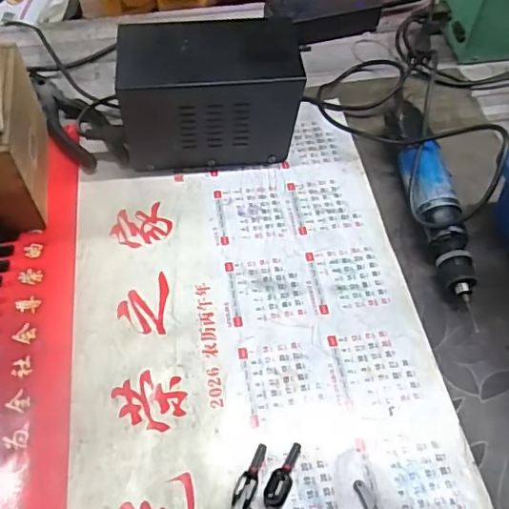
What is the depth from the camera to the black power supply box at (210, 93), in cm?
51.0
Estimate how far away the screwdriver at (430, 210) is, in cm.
48.3
